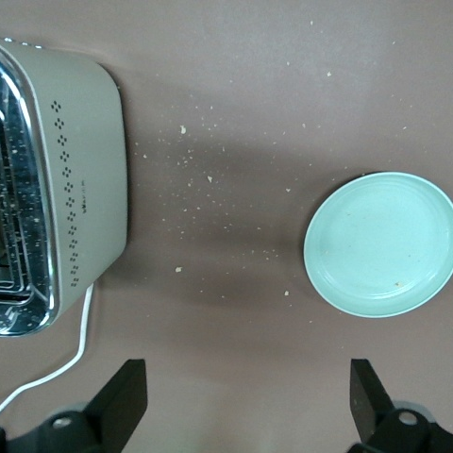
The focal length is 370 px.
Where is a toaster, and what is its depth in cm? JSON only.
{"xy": [47, 155], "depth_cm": 28.0}
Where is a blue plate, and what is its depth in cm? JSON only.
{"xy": [383, 241], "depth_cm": 48.0}
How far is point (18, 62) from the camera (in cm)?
25.8
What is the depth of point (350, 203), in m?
0.461
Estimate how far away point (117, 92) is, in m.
0.405
